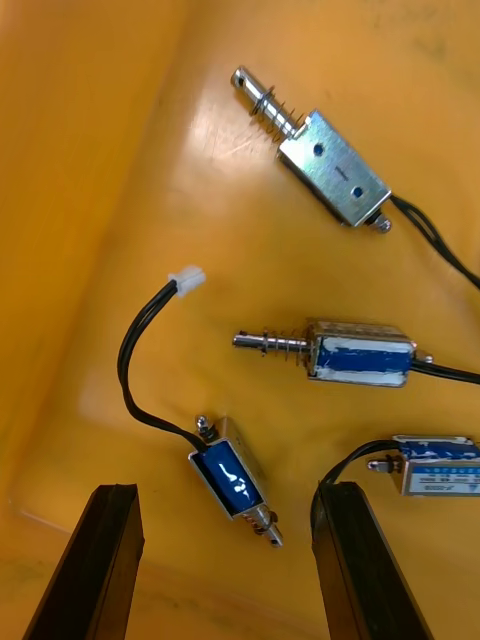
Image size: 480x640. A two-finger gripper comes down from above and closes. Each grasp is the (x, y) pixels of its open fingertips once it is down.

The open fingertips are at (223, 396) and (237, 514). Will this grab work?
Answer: No

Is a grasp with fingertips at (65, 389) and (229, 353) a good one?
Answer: Yes

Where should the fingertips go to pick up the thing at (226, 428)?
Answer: [[93, 407], [239, 387]]

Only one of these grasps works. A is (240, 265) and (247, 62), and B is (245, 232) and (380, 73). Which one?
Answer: B

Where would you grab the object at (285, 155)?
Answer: [[264, 204], [357, 106]]

